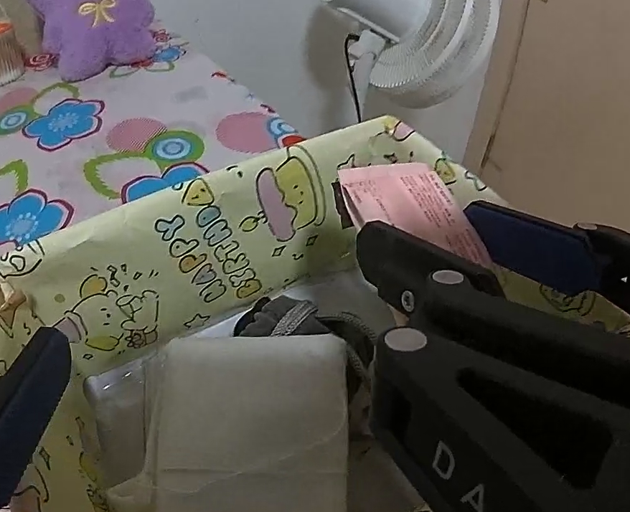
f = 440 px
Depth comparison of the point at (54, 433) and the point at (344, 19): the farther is the point at (344, 19).
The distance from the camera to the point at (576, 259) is 11.2 cm.
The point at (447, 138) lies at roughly 123.8 cm from the camera.
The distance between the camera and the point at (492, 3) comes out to 53.6 cm.
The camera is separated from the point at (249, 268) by 19.8 cm.
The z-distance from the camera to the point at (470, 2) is 52.3 cm.
